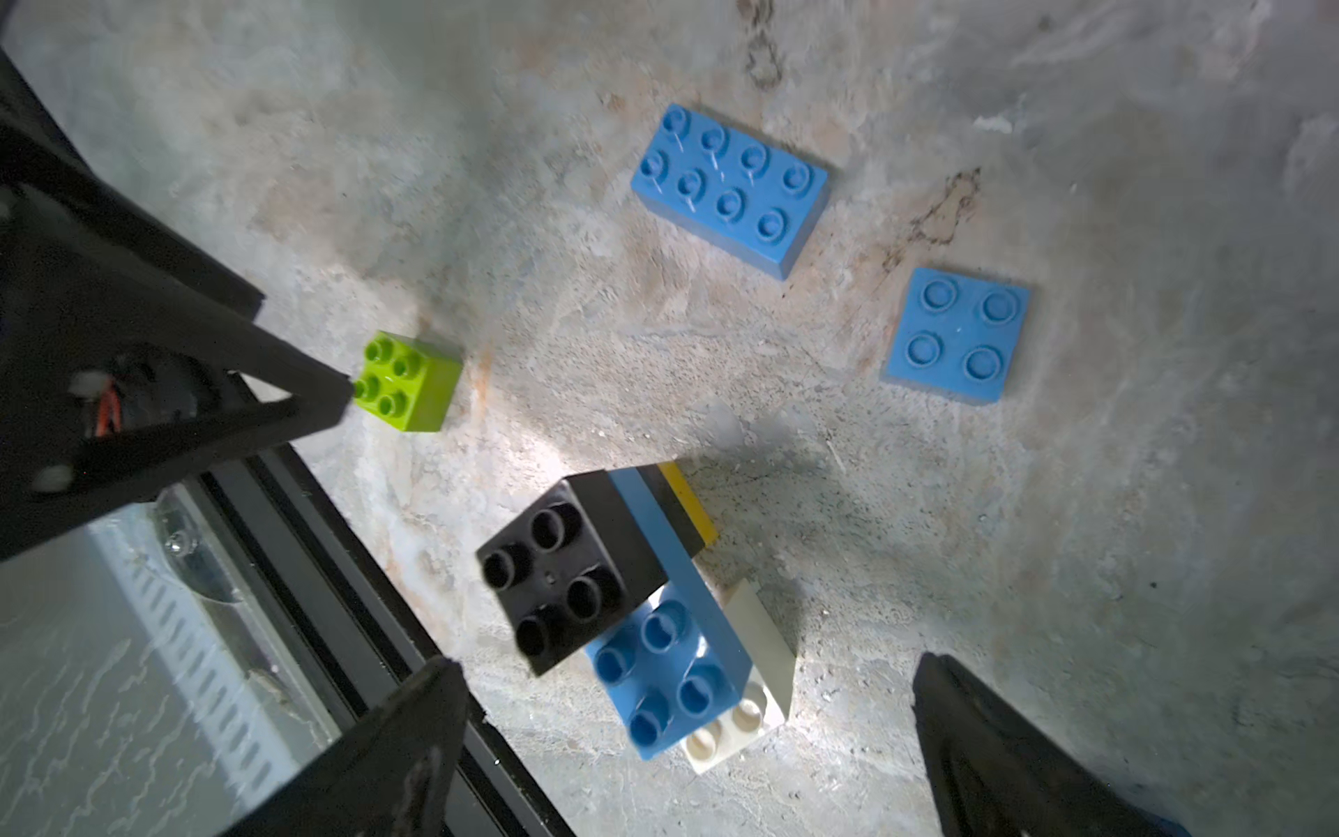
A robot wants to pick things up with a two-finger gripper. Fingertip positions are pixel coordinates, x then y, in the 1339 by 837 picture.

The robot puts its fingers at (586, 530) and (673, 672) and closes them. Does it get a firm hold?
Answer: No

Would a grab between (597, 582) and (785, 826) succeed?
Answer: No

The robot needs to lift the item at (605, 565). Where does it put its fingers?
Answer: [[590, 433], [673, 767]]

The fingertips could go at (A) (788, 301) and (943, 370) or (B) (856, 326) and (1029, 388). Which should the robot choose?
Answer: B

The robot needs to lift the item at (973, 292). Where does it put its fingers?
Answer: [[858, 322], [1040, 363]]

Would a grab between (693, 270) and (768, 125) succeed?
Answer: Yes

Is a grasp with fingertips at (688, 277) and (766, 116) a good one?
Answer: Yes

